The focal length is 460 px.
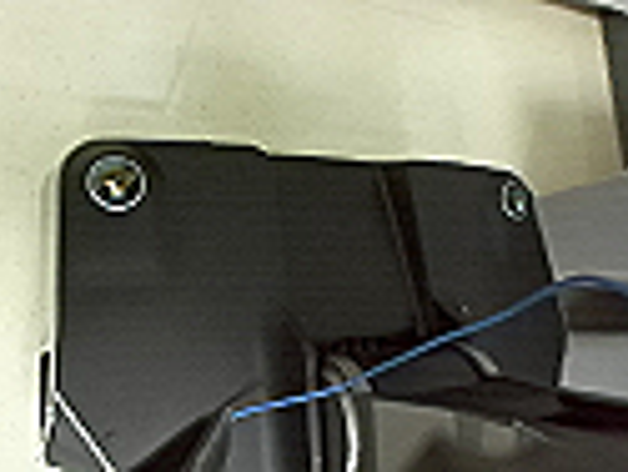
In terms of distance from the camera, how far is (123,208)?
1.440ft

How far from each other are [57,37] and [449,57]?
32.56 inches

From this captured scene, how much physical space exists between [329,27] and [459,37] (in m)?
0.359

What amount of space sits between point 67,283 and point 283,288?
0.207 metres

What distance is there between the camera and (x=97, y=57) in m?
0.731

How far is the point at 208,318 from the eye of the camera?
445 mm

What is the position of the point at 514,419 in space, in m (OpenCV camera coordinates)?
(0.118, 0.108, 0.275)

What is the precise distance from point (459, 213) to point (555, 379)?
258 mm

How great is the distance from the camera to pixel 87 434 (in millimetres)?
384

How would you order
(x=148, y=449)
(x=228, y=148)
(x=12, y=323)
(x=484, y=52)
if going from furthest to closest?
(x=484, y=52) → (x=12, y=323) → (x=228, y=148) → (x=148, y=449)

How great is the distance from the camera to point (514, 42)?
3.948 feet

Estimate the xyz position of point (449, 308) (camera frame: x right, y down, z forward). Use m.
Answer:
(0.167, 0.090, 0.573)

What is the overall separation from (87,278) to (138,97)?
438 mm

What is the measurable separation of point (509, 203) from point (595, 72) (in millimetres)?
955

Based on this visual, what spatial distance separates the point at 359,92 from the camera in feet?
3.160

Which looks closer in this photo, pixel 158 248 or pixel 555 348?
pixel 158 248

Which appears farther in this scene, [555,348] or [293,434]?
[555,348]

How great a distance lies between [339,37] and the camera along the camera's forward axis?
957 mm

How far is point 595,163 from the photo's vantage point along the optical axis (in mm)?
1282

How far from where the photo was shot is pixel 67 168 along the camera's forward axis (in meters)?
0.427

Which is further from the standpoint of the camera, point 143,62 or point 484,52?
point 484,52

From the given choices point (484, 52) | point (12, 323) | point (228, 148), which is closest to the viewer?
point (228, 148)

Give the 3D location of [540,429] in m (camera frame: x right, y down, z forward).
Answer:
(0.124, 0.106, 0.256)
